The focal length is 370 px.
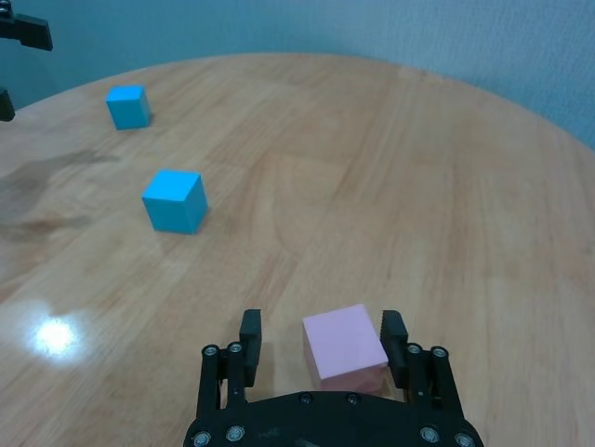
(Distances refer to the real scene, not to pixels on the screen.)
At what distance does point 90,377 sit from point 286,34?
0.521 m

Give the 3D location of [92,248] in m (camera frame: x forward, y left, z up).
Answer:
(0.245, 0.138, -0.015)

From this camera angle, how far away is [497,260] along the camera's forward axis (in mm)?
230

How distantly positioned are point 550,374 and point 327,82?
360 millimetres

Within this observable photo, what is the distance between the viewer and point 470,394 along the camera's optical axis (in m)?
0.172

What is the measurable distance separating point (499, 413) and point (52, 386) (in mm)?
213

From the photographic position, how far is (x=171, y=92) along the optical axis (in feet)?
1.370

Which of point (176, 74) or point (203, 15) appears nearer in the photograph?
point (176, 74)

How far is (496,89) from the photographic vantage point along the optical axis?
1.370 ft

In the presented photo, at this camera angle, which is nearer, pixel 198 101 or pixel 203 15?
pixel 198 101

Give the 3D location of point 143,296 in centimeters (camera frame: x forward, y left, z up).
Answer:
(21.6, 9.1, -4.2)

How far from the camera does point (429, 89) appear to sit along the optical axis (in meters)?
0.412

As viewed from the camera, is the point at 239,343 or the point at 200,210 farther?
the point at 200,210

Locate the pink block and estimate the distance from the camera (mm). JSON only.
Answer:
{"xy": [343, 347], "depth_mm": 159}

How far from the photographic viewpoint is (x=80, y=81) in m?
1.053

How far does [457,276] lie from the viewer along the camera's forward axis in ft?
0.729

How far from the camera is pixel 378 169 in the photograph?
304 mm
